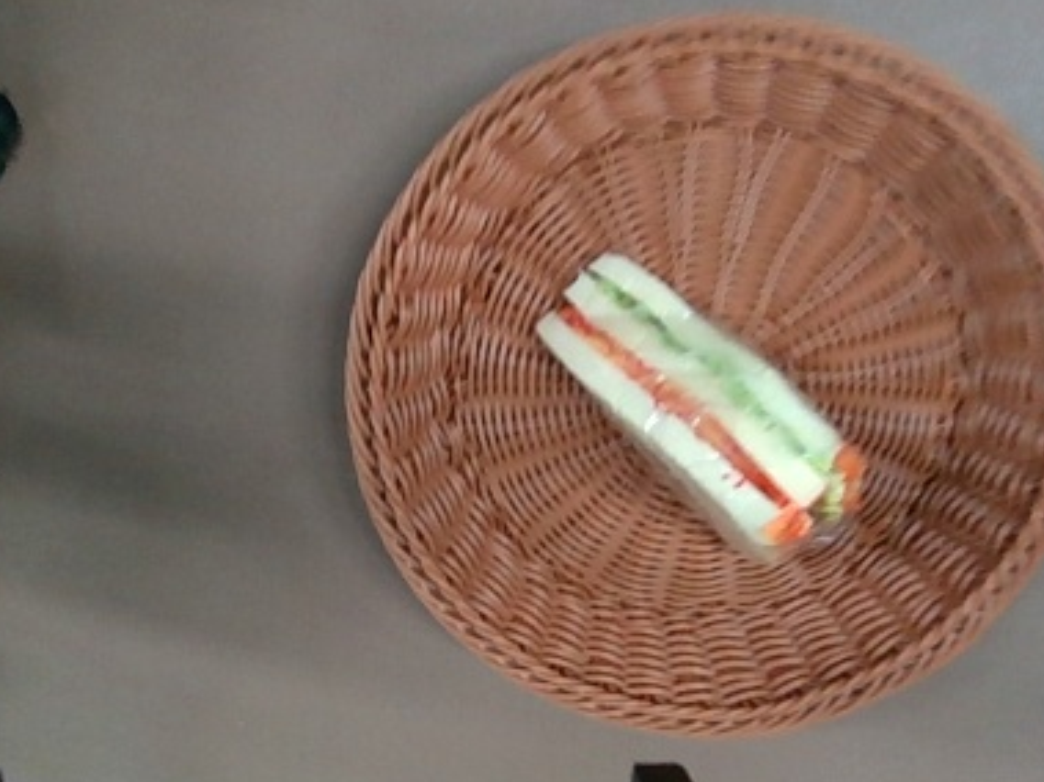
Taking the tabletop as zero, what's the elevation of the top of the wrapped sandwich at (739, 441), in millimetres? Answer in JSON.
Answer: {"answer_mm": 135}
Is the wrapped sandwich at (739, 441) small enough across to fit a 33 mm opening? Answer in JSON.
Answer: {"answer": false}
